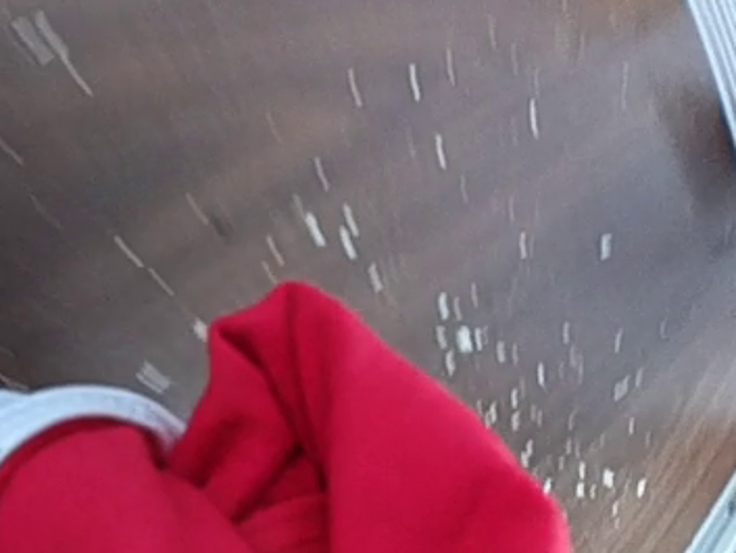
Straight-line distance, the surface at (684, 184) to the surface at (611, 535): 0.200m.
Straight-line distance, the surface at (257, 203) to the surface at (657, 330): 0.231m.
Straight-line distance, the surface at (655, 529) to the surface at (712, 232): 0.181m.
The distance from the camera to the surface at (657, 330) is 0.336m.
